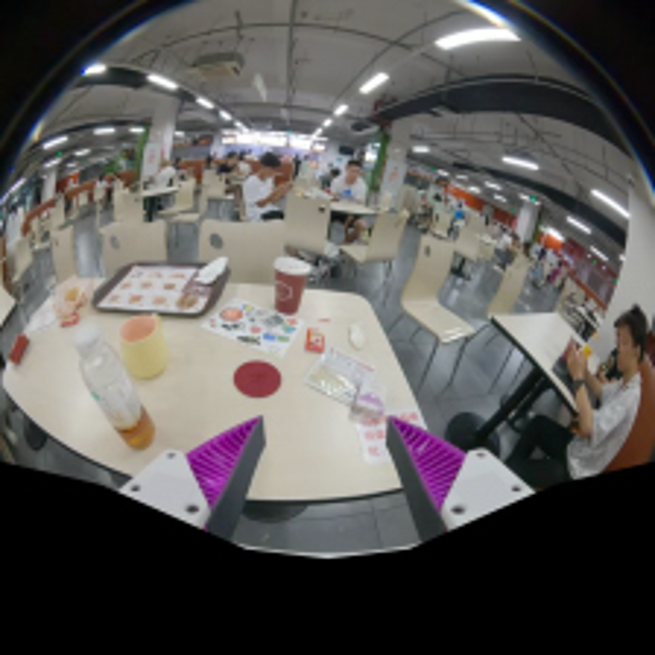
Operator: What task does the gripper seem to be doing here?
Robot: Probably clearing up the table
Operator: Is the camera closer to the flat round red coaster at (258,378) than to the spot at (279,434)? Write 1 for yes and 0 for no.
Robot: 0
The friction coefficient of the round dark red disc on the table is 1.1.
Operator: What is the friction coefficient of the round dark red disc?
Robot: 1.1
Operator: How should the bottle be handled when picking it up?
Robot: Grip gently and keep it upright
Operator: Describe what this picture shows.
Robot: A gripper with purple-lined fingers faces a pale table holding a tray, cups, a bottle and scattered papers, in a large dining hall with people seated in the background.
